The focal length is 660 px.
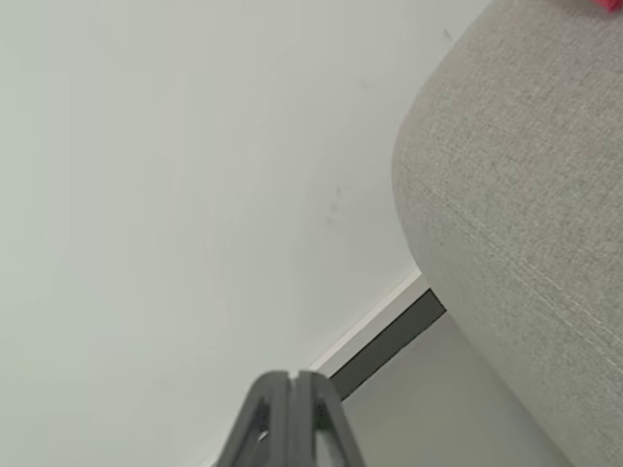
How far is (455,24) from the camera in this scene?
68.4cm

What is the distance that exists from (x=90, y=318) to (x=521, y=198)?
1.772ft

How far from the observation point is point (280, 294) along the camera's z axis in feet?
2.467

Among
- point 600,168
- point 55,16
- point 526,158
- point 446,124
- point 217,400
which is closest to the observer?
point 600,168

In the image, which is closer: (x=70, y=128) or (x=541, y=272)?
(x=541, y=272)

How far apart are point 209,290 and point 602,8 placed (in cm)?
50.7

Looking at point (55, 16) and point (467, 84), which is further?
point (55, 16)

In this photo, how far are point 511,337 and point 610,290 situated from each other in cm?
7.5

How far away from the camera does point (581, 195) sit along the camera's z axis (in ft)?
0.880

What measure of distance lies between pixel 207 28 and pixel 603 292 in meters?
0.488

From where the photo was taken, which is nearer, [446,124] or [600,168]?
[600,168]

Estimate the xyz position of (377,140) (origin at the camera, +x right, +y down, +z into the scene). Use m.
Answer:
(0.068, -0.094, 0.712)

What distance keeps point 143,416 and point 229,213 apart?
0.910 ft

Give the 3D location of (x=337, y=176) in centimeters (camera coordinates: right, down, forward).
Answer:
(2.6, -5.8, 71.6)

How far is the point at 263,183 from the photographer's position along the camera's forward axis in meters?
0.701

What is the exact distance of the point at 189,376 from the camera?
767mm

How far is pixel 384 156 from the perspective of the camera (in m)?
0.719

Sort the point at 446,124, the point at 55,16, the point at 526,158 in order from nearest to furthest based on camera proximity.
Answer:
the point at 526,158 < the point at 446,124 < the point at 55,16

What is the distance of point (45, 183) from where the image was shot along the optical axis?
2.139 feet

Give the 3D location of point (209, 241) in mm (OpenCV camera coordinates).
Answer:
(-110, 9, 711)

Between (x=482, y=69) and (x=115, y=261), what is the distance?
0.449 m

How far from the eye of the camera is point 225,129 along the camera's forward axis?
673 mm

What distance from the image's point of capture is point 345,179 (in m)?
0.719
